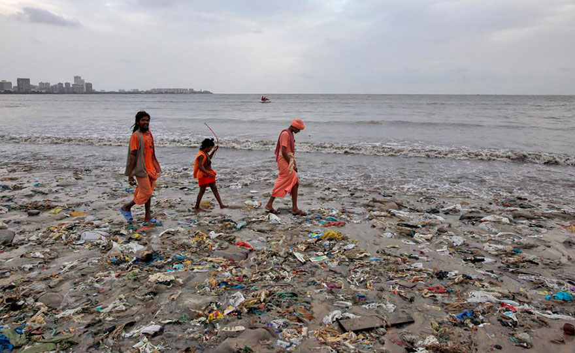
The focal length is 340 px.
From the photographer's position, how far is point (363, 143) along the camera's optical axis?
1603cm

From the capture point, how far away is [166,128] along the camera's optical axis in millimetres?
22312

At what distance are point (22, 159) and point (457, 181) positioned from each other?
46.4 feet

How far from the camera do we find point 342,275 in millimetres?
4016

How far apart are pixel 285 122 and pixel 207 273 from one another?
861 inches

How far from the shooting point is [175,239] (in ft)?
16.3

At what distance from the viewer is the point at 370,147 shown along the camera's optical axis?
48.1ft

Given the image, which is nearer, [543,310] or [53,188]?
[543,310]

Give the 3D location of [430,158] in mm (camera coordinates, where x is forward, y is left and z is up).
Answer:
(12820, -5373, 664)

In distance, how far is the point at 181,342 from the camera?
281cm

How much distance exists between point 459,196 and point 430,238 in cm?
333

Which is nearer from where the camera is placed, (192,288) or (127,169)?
(192,288)

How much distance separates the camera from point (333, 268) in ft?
13.7

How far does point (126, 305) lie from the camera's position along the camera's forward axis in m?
3.30

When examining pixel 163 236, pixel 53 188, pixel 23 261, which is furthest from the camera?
pixel 53 188

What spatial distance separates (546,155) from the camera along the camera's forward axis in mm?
12375

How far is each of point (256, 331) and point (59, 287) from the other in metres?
2.27

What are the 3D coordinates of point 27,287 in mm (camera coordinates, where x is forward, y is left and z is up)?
(3568, 2727, -1163)

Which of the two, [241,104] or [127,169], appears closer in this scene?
[127,169]

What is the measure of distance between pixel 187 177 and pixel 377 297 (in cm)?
728

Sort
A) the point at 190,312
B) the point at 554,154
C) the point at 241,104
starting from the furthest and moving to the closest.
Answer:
the point at 241,104, the point at 554,154, the point at 190,312

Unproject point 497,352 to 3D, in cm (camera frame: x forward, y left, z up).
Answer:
(276, -170, -143)

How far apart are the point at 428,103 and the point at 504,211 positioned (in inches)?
2132
